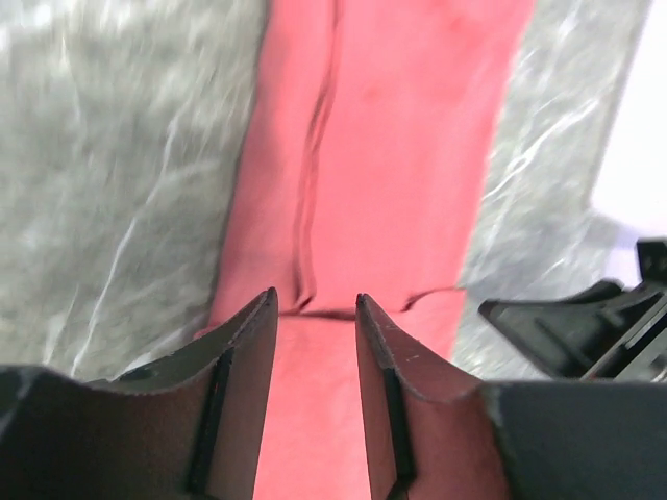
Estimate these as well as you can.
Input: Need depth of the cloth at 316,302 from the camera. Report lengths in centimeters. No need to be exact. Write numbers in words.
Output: twenty-four centimetres
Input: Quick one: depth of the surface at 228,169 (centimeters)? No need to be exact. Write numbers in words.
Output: twenty centimetres
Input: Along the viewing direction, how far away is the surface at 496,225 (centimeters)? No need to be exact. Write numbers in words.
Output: thirty-nine centimetres
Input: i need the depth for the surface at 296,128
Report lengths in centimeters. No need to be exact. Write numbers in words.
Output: twenty centimetres
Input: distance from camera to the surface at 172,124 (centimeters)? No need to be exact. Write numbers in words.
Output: eighteen centimetres
